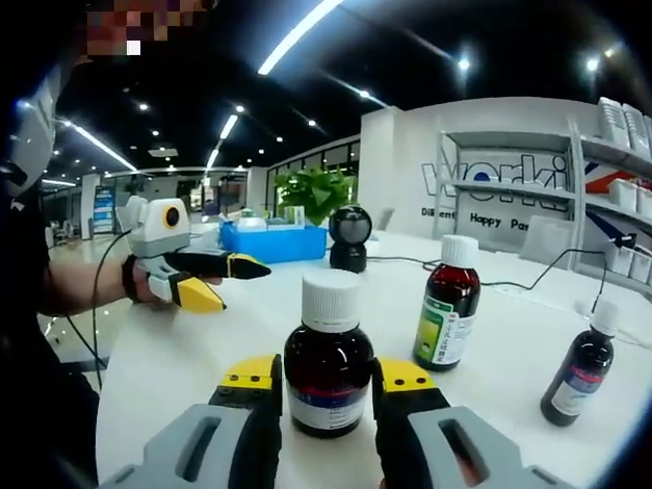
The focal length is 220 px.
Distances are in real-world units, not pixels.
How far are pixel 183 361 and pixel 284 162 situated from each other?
6695mm

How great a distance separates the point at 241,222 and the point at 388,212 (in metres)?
1.960

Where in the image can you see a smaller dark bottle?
[579, 367]

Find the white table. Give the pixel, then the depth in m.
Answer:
(201,360), 0.155 m

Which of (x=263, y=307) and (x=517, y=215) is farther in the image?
(x=517, y=215)

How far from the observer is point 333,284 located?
0.087m

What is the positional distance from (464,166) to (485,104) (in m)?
0.947

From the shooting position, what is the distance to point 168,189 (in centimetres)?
517.9

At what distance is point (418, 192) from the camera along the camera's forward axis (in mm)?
2847

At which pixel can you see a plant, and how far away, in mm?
[315,194], 769 mm

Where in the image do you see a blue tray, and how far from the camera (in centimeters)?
[274, 243], 48.9 centimeters

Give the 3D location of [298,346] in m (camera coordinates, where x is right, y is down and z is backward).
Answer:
(-0.012, 0.045, -0.090)

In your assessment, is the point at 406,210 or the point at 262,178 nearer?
the point at 406,210

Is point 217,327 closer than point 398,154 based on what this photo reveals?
Yes

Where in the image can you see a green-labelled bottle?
(447, 318)

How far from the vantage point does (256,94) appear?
2871mm

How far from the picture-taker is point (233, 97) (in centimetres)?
286.8

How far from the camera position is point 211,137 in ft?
14.666

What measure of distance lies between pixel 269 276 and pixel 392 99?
3.482 m

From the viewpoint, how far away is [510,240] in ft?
5.896

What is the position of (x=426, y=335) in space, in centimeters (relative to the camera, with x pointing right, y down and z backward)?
(8.1, 7.3, -15.3)

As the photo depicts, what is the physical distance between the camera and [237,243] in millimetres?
461

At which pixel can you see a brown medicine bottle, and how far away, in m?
(328, 362), 0.084 m
